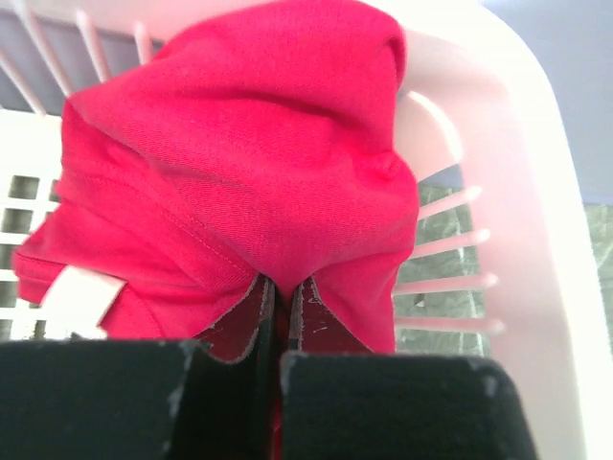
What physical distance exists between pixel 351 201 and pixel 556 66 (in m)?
0.352

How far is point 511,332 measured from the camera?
0.501ft

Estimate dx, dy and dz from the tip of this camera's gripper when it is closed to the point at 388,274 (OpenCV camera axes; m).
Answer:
(0.041, 0.000, 0.010)

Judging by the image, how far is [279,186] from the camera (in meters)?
0.123

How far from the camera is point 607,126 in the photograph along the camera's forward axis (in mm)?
358

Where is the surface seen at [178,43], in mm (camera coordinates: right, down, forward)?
(-47, -70, 137)

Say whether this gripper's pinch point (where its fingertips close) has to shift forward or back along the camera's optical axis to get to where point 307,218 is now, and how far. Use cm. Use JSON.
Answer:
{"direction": "back", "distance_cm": 2.5}

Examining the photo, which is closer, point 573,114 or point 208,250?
point 208,250

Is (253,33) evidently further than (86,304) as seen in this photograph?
No

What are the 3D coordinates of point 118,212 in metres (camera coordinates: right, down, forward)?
(-0.070, -0.008, 0.141)

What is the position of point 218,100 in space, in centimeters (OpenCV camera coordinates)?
(-3.0, -4.5, 12.8)

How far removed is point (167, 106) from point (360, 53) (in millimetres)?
69

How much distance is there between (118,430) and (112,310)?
13.6 centimetres

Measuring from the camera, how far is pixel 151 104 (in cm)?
12.5

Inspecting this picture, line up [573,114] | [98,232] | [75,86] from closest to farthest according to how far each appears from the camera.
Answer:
[98,232], [75,86], [573,114]

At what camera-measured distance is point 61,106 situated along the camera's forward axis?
0.197 meters

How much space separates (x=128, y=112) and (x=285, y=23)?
0.060 metres

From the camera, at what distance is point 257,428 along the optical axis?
0.214ft

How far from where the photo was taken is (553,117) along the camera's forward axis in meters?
0.146

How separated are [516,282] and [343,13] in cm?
12.2

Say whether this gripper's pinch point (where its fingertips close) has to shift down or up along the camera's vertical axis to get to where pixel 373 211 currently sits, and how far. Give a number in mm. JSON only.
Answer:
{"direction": "up", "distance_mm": 25}

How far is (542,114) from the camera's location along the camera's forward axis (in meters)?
0.145

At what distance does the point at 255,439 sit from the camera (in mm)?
69

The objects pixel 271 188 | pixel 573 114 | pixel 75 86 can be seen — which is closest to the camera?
pixel 271 188

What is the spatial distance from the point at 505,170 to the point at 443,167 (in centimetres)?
3.4

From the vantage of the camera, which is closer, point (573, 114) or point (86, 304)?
point (86, 304)

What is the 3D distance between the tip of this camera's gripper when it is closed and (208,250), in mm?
35
